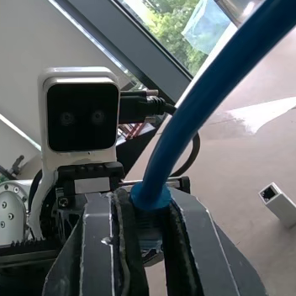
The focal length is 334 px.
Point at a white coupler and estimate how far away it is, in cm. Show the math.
Position in the image: (280, 204)
Edge pixels: (273, 213), (288, 198)
Size in the image = √((288 - 273)² + (213 - 198)²) = 21 px
Actual size ≈ 1.7 cm
Distance from the camera = focal length · actual size / size in the image = 334 · 1.7 / 21 = 27.0 cm
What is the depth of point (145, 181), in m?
0.080
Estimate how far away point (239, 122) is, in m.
0.448
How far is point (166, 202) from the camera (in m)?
0.082
